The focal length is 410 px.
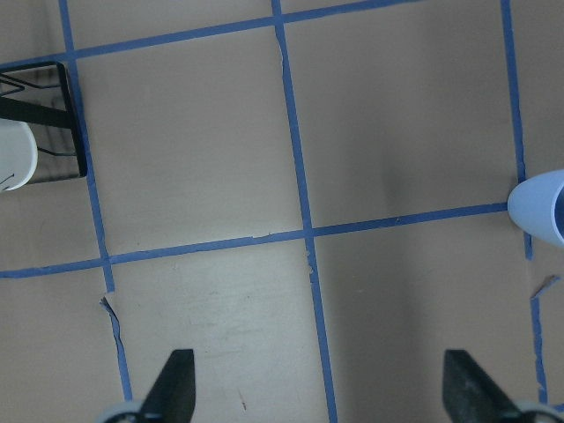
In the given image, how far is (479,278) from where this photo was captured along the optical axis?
0.454 meters

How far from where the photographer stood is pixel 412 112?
0.443 m

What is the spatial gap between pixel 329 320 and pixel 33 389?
1.204 feet

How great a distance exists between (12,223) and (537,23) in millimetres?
623

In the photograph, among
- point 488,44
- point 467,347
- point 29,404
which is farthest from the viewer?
point 29,404

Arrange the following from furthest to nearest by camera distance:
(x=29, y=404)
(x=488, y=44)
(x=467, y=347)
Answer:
1. (x=29, y=404)
2. (x=467, y=347)
3. (x=488, y=44)

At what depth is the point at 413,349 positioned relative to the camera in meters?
0.464

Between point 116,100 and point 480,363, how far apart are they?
1.660ft

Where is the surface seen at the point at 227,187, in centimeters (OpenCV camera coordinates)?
(-6.4, -2.9, 46.0)

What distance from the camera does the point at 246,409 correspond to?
48.0 cm

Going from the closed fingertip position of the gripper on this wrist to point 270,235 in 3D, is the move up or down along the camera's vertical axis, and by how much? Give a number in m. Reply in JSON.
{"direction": "up", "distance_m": 0.032}

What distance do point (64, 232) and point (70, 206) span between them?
3.1cm

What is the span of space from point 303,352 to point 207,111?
0.295 m

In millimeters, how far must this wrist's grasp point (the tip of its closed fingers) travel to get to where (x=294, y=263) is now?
303

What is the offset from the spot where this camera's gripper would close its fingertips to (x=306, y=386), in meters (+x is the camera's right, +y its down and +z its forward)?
(0.013, 0.144, 0.314)

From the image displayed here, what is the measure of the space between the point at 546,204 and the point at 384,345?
0.739 ft

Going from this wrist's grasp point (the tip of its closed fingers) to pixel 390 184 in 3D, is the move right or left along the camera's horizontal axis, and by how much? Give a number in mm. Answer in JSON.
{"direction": "right", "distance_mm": 105}

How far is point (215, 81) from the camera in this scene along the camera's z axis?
0.451 metres

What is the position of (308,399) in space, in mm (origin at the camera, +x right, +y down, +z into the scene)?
(28, 217, 475)

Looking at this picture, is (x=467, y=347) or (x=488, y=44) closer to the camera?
(x=488, y=44)

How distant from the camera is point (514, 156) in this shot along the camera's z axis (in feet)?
1.451

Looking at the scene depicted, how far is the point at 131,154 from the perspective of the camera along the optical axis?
0.462 meters

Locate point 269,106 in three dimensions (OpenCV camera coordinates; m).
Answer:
(-0.017, -0.118, 0.450)

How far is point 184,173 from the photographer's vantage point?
0.461 metres

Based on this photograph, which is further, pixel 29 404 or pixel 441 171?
pixel 29 404

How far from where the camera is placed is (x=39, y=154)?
0.461 meters
